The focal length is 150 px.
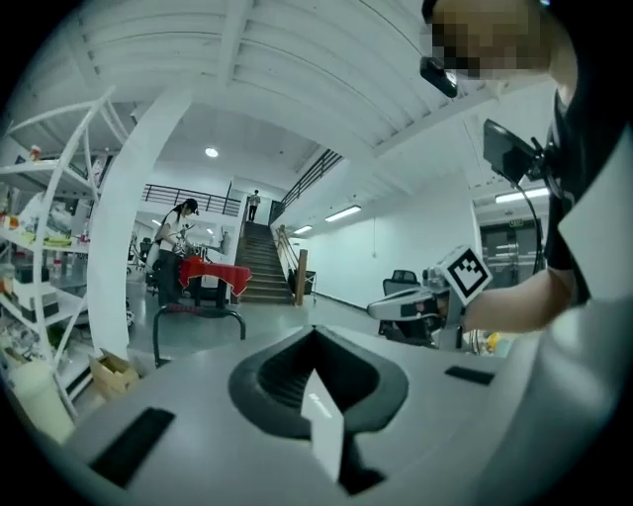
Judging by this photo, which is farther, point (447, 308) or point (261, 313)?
point (261, 313)

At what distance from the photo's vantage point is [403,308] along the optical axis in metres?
0.203

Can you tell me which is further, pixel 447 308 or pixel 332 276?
pixel 332 276

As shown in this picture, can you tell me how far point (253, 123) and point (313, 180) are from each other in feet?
10.814

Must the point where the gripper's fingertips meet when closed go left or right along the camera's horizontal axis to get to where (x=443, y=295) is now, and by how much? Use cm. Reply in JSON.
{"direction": "right", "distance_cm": 19.3}

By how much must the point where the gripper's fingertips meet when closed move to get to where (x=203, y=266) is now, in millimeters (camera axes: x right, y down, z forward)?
(-1350, 92, 1484)

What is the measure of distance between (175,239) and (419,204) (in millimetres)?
3905

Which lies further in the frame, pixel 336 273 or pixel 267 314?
pixel 336 273

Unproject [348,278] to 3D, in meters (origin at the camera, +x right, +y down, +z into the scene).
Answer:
(0.913, 0.612, 3.758)

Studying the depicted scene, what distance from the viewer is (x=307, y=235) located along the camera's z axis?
588.5 cm

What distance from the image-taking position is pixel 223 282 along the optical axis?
6.842 ft

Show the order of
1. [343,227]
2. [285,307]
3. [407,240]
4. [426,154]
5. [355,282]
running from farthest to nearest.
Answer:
[343,227]
[355,282]
[285,307]
[407,240]
[426,154]

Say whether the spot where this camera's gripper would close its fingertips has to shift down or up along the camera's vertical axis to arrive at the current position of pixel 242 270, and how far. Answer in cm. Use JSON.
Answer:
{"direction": "down", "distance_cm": 16.9}

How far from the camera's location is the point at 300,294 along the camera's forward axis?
10.687 ft

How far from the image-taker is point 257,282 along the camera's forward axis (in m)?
3.451

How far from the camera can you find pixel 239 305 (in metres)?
2.551

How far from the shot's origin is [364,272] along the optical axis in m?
3.338

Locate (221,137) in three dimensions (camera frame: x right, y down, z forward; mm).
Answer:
(-3552, -4524, 4371)

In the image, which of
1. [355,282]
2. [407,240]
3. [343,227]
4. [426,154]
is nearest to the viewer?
[426,154]

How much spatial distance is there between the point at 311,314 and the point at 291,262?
1985 mm

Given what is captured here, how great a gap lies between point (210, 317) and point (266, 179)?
6523mm

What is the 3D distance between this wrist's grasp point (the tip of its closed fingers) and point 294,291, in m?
3.547

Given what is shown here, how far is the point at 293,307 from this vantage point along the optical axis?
9.711 ft

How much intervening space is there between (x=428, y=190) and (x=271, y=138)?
554.9 cm

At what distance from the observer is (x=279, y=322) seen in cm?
205.4

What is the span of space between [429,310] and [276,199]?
31.303ft

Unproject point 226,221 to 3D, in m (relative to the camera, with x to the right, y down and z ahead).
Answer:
(-3.807, -1.433, 5.954)
